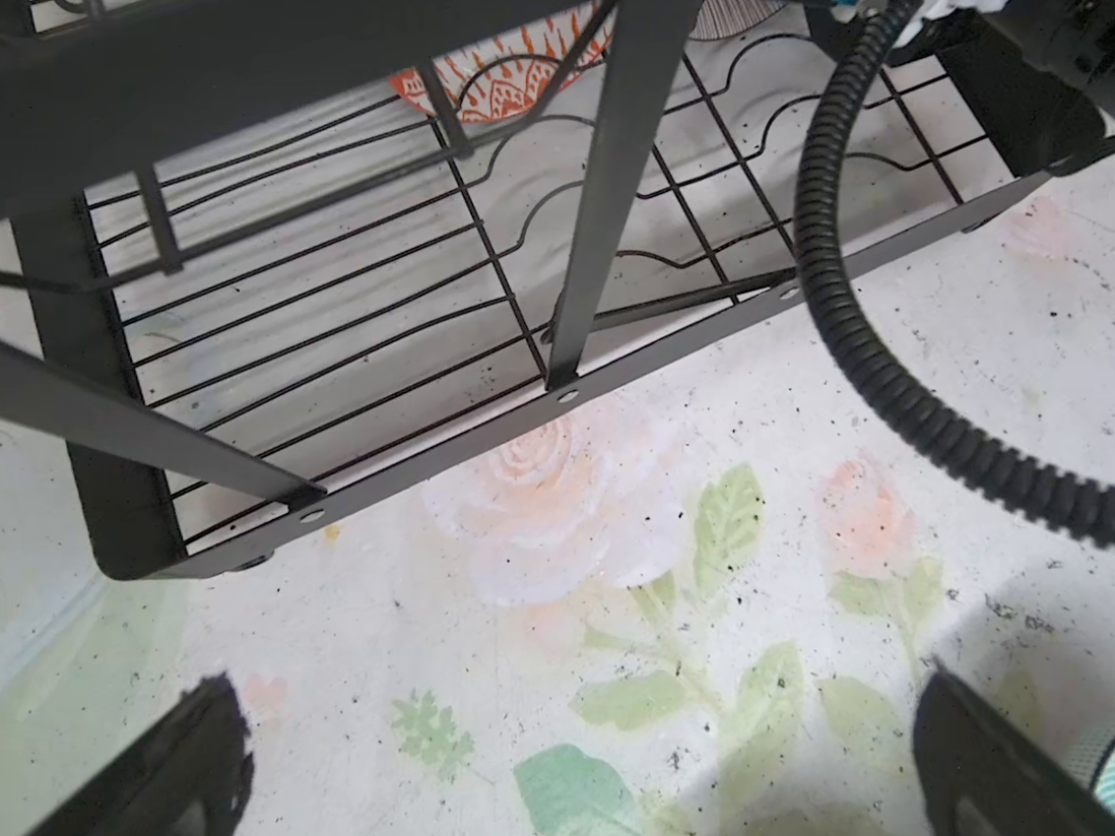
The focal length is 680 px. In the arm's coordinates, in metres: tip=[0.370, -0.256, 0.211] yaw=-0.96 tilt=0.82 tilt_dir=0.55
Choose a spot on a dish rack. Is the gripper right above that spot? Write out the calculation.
Dish rack: at (333, 286)
Spot straight below the gripper: (543, 640)
Error right in the picture ≈ -0.097 m
Error up in the picture ≈ 0.137 m
Picture right, in the arm's axes = (cos(yaw), sin(yaw)) = (cos(-0.96), sin(-0.96)) = (0.574, -0.819)
Picture up, in the arm's axes = (-sin(yaw), cos(yaw)) = (0.819, 0.574)
Move = error right × picture right + error up × picture up = -0.097 × (0.574, -0.819) + 0.137 × (0.819, 0.574) = (0.057, 0.158) m
New position = tip + move = (0.370, -0.256) + (0.057, 0.158) = (0.427, -0.098) m
Distance to move = √(0.057² + 0.158²) = 0.168 m
Lined up (within 0.02 m)? 0.168 ≥ 0.02, so no
